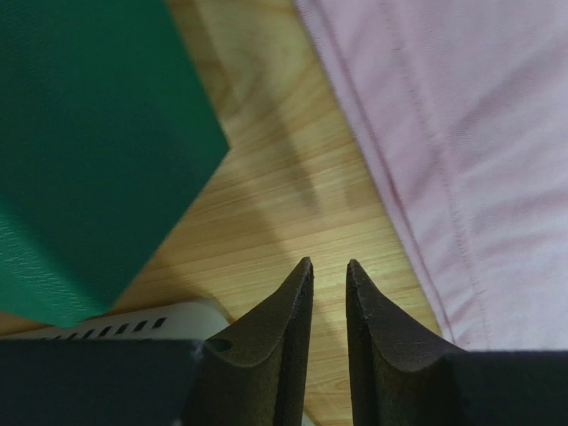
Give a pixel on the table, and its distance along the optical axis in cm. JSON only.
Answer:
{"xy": [301, 194], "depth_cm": 16.4}

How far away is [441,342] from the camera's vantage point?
74mm

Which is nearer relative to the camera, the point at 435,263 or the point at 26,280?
the point at 26,280

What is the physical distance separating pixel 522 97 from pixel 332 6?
0.226 ft

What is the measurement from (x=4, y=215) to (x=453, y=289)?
178mm

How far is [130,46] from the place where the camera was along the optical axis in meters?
0.099

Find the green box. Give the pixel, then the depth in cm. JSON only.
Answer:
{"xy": [46, 147], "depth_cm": 7.9}

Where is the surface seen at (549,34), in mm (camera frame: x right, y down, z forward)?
(80, -54, 114)

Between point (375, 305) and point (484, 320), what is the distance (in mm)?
141

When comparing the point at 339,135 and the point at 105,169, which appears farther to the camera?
the point at 339,135

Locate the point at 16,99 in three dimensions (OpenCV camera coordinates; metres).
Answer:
(-0.045, -0.019, 0.074)

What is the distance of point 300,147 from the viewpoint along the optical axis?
150mm

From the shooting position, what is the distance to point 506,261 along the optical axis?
0.572ft

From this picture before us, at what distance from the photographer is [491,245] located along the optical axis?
0.170 m

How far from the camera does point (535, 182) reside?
0.482 ft

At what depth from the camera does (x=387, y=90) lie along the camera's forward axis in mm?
132

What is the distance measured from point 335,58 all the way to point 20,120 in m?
0.087

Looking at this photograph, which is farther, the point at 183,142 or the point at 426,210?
the point at 426,210

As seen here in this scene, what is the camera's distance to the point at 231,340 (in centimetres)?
7.8
